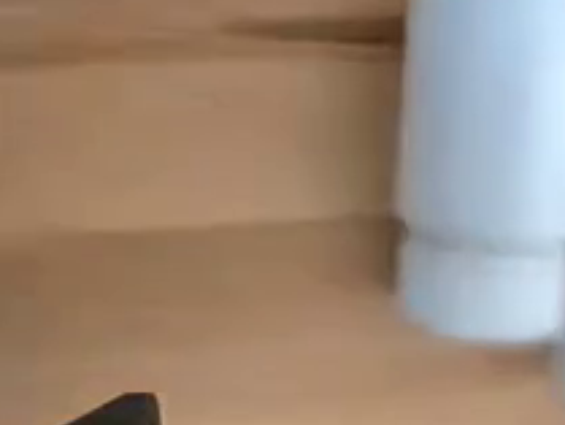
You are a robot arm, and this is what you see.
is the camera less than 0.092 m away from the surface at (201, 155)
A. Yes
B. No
B
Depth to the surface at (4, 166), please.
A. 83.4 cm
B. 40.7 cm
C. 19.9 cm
C
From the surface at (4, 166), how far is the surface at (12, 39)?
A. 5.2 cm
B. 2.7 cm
B
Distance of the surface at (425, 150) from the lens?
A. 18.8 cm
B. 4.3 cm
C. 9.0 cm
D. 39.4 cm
A
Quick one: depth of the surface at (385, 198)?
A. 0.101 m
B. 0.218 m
B
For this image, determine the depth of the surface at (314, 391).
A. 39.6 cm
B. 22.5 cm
B
